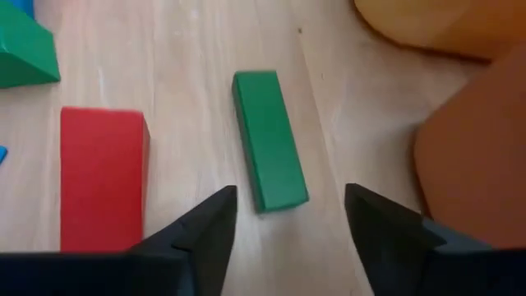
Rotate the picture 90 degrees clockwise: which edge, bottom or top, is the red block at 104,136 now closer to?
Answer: top
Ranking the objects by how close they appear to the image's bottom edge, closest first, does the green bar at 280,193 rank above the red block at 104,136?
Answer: yes
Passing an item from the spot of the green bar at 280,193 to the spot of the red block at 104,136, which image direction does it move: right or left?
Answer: left
